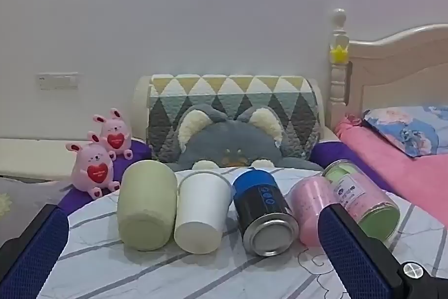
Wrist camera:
Q: Should the operator aim the camera further right or left to frame the pale green cup at (147,213) in the middle?
A: left
Q: Sliding the pink cup at (311,211) straight sideways in the image until it meets the green lid, which direction would it travel: right or left?
A: right
Q: With x counting up from the image's left edge, would assigning the pink cup at (311,211)'s x to the green lid by mistake give an x that is too large or too small?
A: too small
